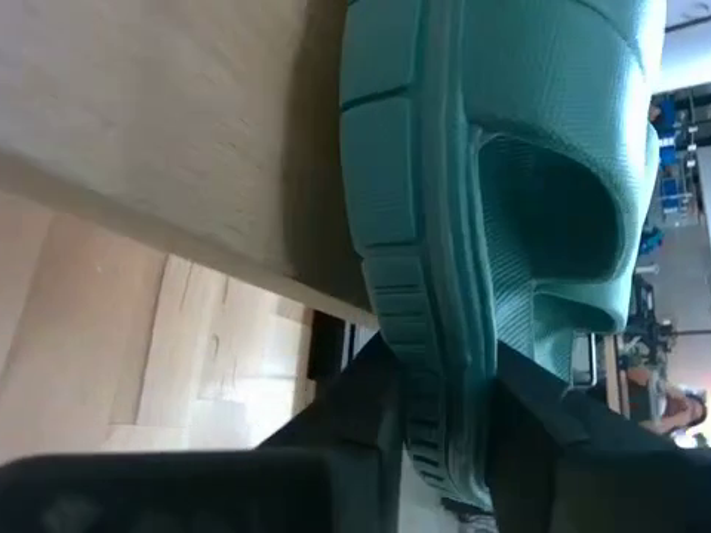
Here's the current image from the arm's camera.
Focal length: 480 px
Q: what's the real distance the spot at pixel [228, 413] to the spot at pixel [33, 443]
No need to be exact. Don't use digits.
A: Ninety-five millimetres.
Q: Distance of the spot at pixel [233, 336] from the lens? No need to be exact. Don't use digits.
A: Two hundred seventy-eight millimetres.
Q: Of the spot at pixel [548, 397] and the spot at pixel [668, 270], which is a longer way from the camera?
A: The spot at pixel [668, 270].
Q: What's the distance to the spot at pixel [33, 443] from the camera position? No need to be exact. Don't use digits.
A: One hundred ninety-one millimetres.
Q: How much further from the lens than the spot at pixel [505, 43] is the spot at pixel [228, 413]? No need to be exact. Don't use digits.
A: One hundred ninety-five millimetres.
